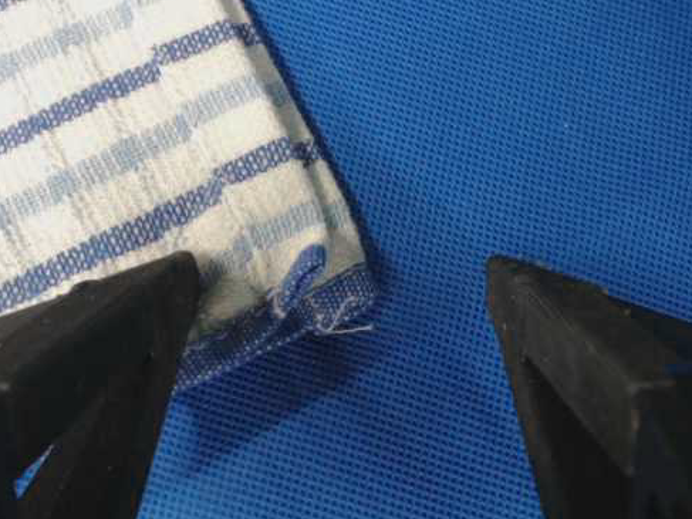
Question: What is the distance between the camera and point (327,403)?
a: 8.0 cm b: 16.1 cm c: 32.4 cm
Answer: b

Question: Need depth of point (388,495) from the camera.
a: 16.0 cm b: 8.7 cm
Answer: a

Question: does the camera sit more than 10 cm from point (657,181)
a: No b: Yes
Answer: b

